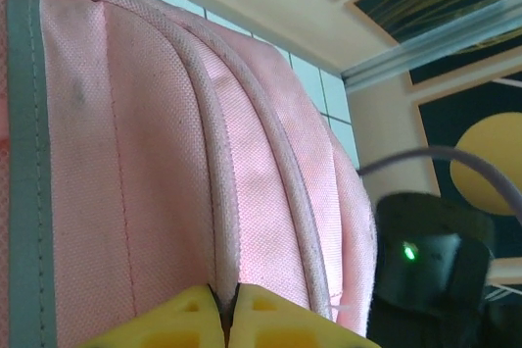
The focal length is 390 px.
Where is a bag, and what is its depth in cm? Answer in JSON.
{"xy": [117, 153], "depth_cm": 12.7}
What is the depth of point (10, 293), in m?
0.111
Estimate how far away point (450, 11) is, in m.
0.678
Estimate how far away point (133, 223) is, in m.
0.122
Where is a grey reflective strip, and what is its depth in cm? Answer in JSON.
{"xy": [32, 286], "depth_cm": 11.2}
